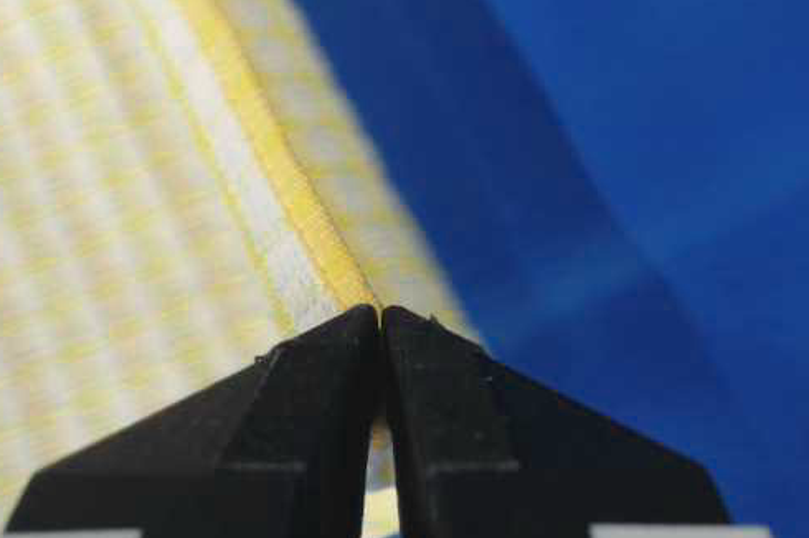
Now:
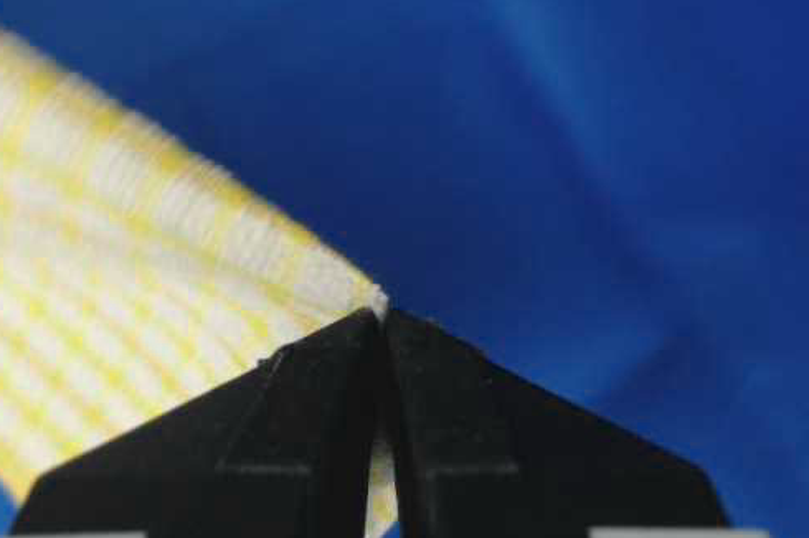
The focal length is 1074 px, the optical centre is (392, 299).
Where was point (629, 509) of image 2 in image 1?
on the gripper
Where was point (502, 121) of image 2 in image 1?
out of view
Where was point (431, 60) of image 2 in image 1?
out of view
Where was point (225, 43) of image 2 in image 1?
out of view
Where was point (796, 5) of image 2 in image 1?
out of view
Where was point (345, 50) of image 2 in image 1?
out of view
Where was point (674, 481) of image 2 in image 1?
on the gripper
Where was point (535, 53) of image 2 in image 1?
out of view
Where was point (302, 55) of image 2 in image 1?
out of view
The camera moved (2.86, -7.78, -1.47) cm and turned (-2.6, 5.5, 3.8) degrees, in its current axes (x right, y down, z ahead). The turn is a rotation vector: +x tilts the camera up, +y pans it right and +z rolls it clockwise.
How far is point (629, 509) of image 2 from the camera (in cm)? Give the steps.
In image 1: it moves with the camera, so can't triangulate
Depth ≈ 8.1 cm
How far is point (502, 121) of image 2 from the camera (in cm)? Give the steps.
In image 1: out of view, so can't triangulate
Depth ≈ 29.1 cm
